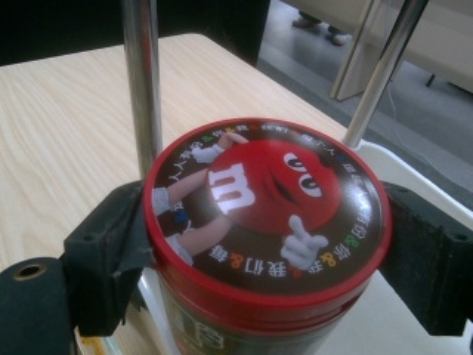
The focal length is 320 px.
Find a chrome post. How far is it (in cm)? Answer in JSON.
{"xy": [141, 82], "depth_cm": 11.9}
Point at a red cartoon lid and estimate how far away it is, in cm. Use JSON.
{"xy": [263, 194], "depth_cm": 8.0}
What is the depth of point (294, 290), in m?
0.064
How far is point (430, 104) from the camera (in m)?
1.720
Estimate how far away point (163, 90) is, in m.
0.405
